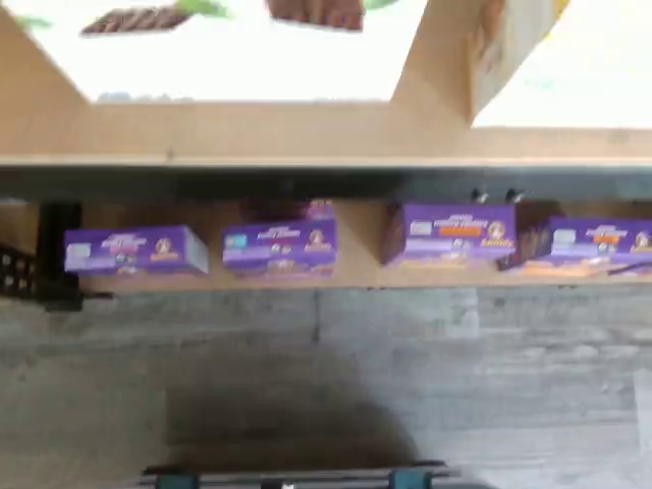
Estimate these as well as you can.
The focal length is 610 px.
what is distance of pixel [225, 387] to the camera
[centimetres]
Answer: 98.7 centimetres from the camera.
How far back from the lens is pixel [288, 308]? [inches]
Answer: It's 39.7 inches away.
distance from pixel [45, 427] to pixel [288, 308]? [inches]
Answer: The distance is about 16.6 inches.
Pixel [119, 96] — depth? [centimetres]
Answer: Estimated at 28.3 centimetres.
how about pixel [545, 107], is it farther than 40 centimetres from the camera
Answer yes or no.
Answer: no
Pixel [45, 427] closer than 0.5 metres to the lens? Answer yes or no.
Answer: no
